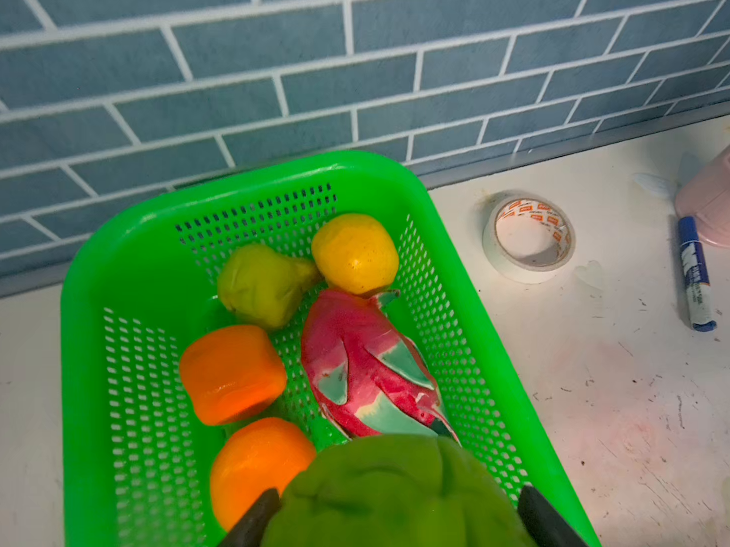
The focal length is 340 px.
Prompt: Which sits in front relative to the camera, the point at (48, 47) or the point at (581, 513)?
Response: The point at (581, 513).

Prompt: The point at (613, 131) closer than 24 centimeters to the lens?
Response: No.

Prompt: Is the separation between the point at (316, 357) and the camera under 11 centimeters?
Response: No.

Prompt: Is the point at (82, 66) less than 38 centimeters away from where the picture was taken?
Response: Yes.

